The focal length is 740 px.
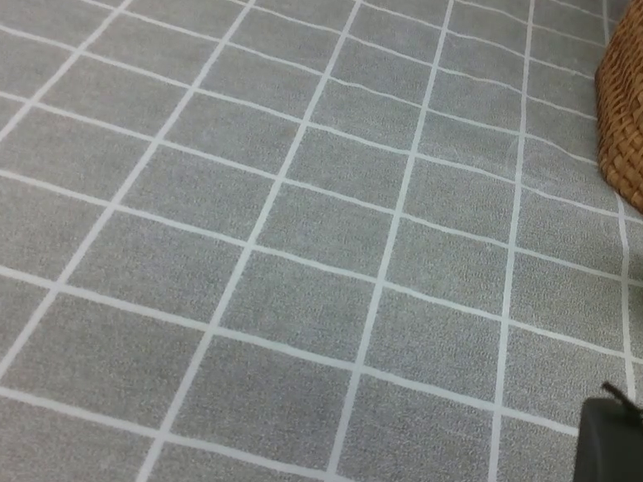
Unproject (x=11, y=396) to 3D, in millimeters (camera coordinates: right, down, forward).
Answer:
(-82, 42, 210)

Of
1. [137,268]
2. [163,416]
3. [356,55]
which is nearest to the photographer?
[163,416]

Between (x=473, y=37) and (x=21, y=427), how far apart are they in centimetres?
30.3

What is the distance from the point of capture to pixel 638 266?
29.9 centimetres

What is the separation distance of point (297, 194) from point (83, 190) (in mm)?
74

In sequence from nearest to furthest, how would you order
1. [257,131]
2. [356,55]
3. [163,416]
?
[163,416], [257,131], [356,55]

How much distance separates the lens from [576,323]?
26.9 cm

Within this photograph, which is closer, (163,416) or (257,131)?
(163,416)

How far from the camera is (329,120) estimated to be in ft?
1.068

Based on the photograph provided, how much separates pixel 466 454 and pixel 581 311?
85 mm

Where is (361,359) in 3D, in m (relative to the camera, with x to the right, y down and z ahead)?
(0.013, 0.038, 0.239)

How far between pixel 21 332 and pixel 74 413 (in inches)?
1.24

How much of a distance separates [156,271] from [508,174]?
0.526 ft

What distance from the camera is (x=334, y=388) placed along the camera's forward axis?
0.230 metres

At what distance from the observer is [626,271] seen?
296mm

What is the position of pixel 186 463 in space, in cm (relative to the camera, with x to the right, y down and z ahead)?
(-3.6, 6.0, 20.5)

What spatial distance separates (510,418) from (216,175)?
13.9 centimetres

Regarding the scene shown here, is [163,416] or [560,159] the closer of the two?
[163,416]

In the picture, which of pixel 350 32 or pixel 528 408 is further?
pixel 350 32

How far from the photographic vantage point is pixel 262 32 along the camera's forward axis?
362 mm

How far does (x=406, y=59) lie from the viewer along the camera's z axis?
373 mm

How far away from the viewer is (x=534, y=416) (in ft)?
0.776

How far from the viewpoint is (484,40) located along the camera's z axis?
406 millimetres
